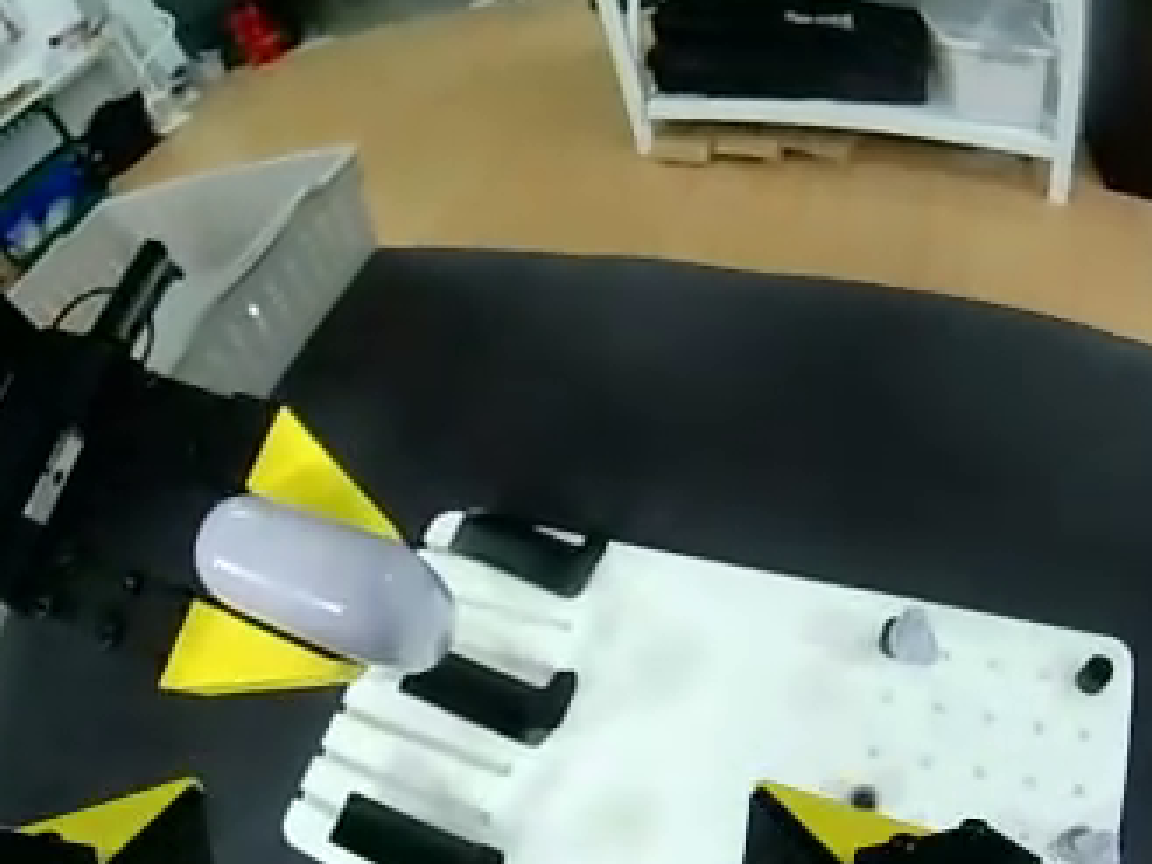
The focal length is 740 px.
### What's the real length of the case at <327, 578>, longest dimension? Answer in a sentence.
The actual length of the case at <327, 578> is close to 5.1 centimeters.

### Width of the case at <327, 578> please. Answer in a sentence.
The real width of the case at <327, 578> is roughly 2.3 centimeters.

